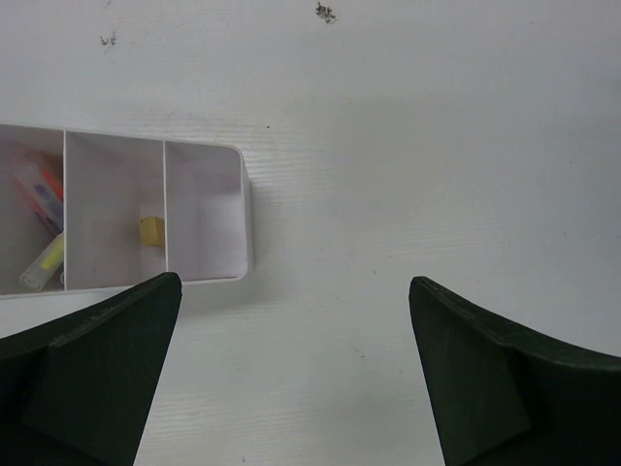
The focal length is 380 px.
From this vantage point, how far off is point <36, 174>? 22.6 cm
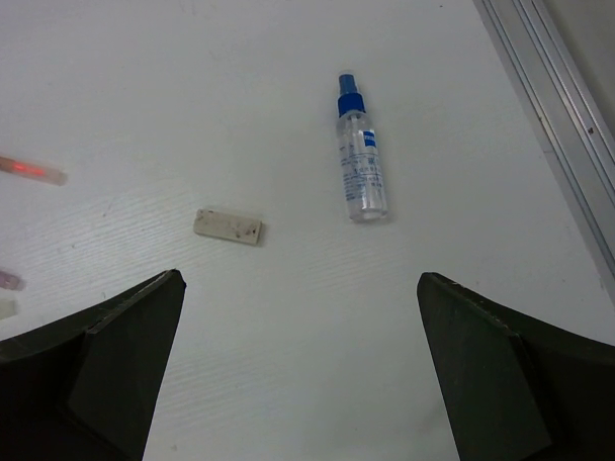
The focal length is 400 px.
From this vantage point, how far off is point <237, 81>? 35.8 cm
